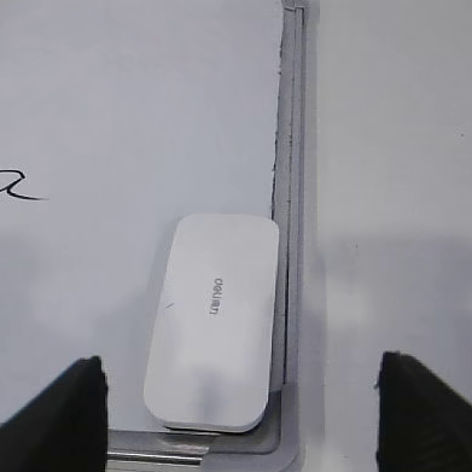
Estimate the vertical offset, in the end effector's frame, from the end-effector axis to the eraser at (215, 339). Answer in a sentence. The gripper's vertical error to the eraser at (215, 339), expressed in its own frame, is 8.6 centimetres down.
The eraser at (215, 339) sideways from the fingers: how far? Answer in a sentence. Laterally, the eraser at (215, 339) lies away from the gripper tips by 1.0 centimetres to the left.
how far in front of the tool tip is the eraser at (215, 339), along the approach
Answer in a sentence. Ignoring sideways offset, the eraser at (215, 339) is ahead of the fingertips along the approach axis by 16.2 centimetres.
